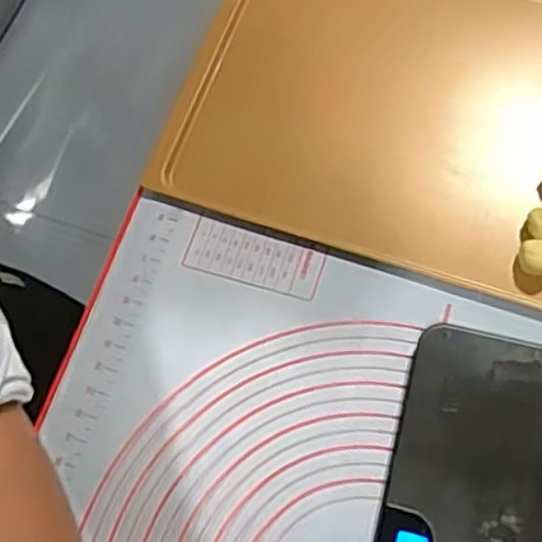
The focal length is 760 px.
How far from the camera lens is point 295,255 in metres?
0.661

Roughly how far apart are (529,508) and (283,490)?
0.604 ft

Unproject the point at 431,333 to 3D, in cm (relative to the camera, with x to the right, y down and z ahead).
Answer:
(12.8, 5.0, 60.1)

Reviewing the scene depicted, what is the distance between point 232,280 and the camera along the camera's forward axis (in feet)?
2.175

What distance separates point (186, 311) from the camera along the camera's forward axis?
659 mm

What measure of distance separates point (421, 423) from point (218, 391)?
0.166 metres

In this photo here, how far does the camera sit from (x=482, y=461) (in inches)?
22.29

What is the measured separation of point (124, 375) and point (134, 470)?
7.6 cm

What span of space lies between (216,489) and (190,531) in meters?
0.036

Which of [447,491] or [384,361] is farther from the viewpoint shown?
[384,361]

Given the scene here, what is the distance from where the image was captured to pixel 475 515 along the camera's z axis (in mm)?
554

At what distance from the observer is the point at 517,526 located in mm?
547

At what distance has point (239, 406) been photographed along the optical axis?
2.042 feet

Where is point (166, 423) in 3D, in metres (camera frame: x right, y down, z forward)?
(-0.084, 0.122, 0.624)

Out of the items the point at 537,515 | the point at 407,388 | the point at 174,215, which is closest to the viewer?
the point at 537,515

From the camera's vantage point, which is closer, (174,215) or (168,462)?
(168,462)

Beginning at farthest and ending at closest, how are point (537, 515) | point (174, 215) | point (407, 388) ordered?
point (174, 215)
point (407, 388)
point (537, 515)

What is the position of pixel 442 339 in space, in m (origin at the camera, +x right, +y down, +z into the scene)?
(0.136, 0.054, 0.599)

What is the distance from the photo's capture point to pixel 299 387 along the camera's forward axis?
62.3 centimetres

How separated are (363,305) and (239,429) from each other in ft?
0.467

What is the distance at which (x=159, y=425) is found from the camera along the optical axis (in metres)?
0.624

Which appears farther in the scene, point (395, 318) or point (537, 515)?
point (395, 318)

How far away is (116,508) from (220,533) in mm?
83
